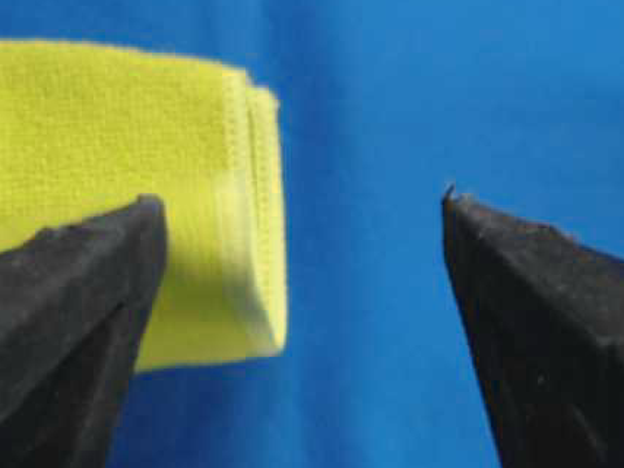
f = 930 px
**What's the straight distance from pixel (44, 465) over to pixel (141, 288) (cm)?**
3.5 centimetres.

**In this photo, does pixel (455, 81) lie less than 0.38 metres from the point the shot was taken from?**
Yes.

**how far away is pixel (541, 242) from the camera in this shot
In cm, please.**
13.2 centimetres.

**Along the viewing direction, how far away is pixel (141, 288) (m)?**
0.152 metres.

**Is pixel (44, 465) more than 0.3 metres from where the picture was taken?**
No.

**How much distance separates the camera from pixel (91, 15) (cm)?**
21.2 centimetres.

